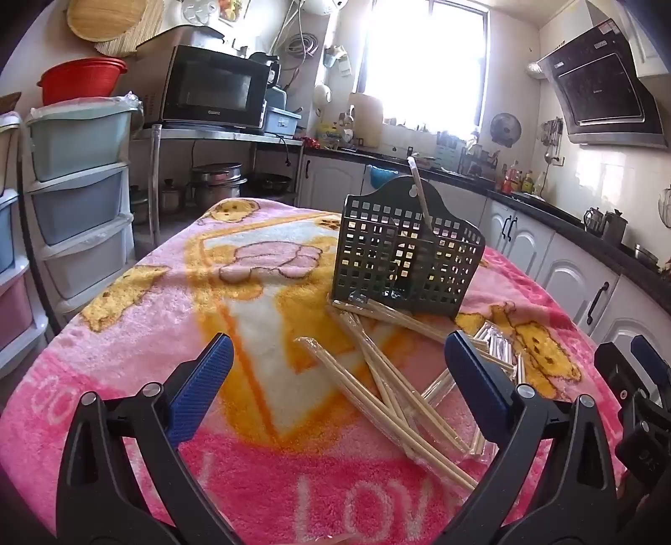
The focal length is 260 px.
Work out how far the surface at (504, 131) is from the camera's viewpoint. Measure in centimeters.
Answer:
Roughly 159.5 cm.
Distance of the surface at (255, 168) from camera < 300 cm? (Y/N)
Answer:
Y
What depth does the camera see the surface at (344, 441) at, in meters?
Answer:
It's 0.154 m away.
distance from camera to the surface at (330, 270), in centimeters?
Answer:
Roughly 39.2 cm.
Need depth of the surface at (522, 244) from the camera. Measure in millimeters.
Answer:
Estimated at 935 mm.
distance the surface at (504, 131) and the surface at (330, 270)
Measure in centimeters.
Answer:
About 219.2 cm apart.
